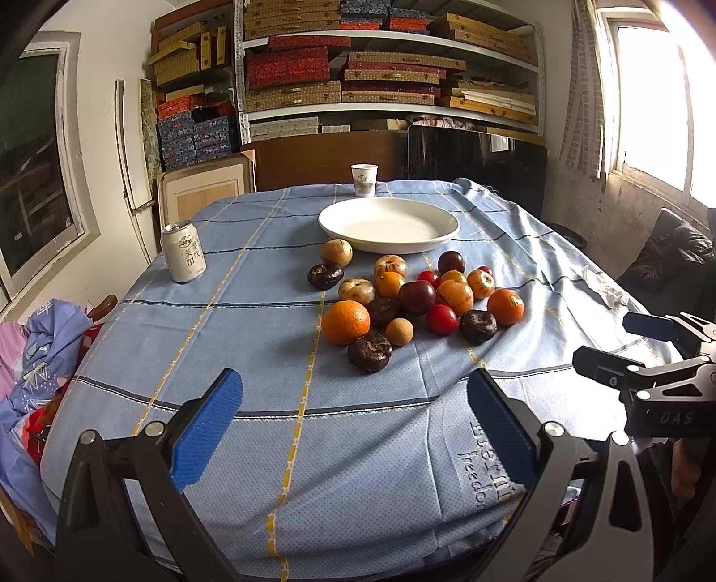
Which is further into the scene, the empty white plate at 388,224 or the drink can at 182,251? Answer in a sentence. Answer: From the camera's viewpoint, the farther of the empty white plate at 388,224 and the drink can at 182,251 is the empty white plate.
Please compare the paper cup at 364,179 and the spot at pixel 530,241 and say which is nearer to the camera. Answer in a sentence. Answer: Comparing how far the paper cup at 364,179 and the spot at pixel 530,241 are from the camera, the nearer is the spot at pixel 530,241.
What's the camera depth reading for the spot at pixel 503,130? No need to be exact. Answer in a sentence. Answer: Relative to the camera, the spot at pixel 503,130 sits at a depth of 1.31 m.
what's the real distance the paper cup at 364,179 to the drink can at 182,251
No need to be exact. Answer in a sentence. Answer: From the paper cup at 364,179 to the drink can at 182,251 it is 0.50 m.
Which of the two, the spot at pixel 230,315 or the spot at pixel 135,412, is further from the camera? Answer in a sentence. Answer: Between the spot at pixel 230,315 and the spot at pixel 135,412, the greater distance from the camera belongs to the spot at pixel 230,315.
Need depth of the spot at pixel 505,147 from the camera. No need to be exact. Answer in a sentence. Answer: The distance from the camera to the spot at pixel 505,147 is 1.30 m.
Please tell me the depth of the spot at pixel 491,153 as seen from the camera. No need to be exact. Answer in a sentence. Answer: The image puts the spot at pixel 491,153 at a depth of 1.32 m.
